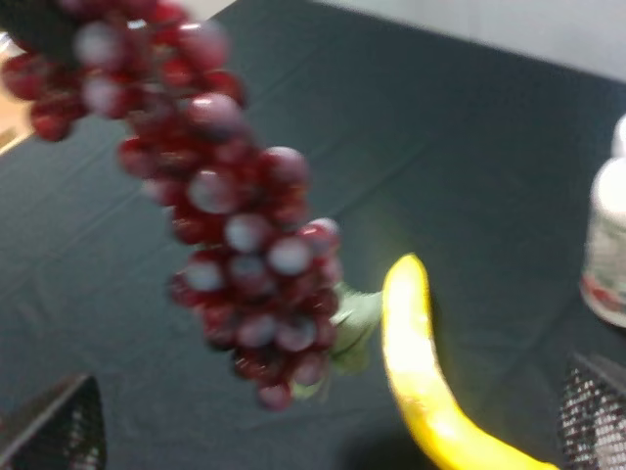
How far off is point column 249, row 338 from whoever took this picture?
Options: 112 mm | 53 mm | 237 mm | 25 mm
237 mm
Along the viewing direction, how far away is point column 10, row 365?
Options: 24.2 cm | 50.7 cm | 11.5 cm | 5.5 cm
50.7 cm
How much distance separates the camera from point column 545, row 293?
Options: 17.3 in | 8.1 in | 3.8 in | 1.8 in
17.3 in
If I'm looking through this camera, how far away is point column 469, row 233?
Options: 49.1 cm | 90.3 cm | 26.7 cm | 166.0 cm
49.1 cm
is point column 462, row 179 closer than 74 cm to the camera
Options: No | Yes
Yes
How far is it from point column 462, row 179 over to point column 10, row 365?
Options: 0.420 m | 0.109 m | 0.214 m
0.420 m
